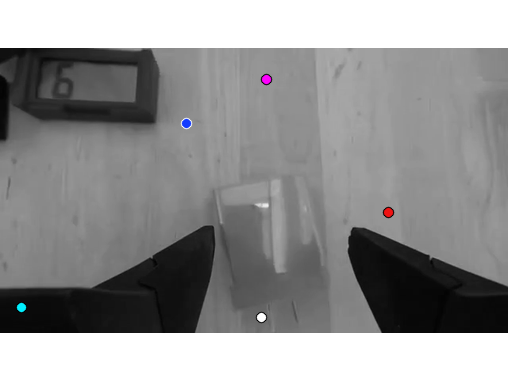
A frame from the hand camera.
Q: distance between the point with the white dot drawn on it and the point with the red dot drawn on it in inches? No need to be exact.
about 3 inches
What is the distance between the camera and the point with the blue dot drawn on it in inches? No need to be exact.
about 5 inches
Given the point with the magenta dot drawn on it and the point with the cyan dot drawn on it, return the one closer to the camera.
the point with the cyan dot drawn on it
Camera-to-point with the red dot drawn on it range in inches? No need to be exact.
about 6 inches
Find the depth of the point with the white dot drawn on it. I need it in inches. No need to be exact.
about 5 inches
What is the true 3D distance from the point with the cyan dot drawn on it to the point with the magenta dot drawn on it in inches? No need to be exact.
about 6 inches
